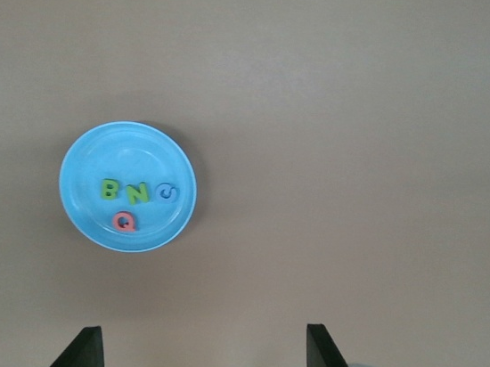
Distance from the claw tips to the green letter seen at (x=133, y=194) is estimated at 38.9 centimeters.
